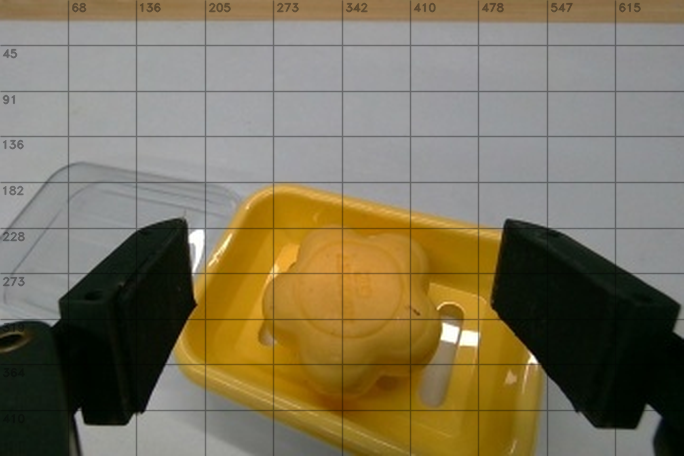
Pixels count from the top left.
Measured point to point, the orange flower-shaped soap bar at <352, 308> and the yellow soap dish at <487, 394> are 6.2 cm apart.
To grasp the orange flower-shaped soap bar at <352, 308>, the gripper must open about 5.9 cm.
